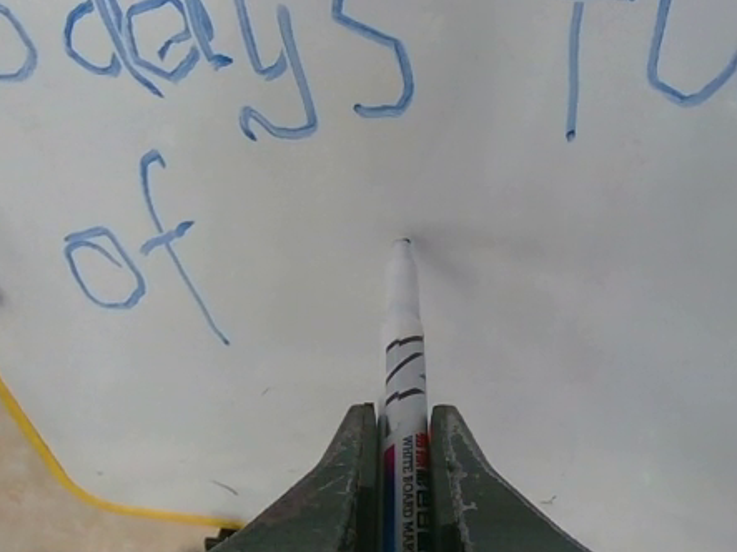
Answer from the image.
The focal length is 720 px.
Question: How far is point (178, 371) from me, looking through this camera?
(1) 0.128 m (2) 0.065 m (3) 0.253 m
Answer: 3

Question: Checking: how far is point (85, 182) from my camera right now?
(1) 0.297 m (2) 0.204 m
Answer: 2

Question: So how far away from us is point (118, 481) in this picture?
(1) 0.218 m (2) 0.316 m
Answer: 2

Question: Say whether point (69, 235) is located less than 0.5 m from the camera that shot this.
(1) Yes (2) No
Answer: 1

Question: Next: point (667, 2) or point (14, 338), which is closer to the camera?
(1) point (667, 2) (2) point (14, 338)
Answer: 1

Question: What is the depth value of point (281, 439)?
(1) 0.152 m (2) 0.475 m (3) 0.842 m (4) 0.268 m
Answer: 4

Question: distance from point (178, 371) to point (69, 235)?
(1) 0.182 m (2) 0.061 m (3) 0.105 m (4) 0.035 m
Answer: 2

